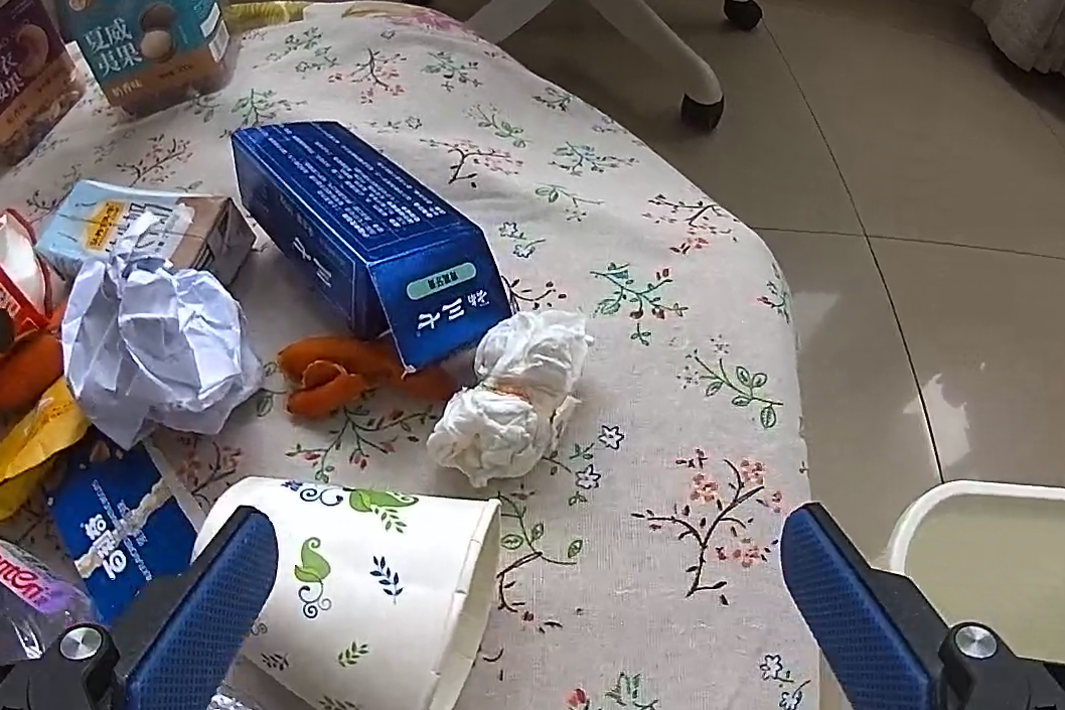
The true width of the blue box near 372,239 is 59 mm.
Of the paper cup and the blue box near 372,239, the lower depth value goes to the paper cup.
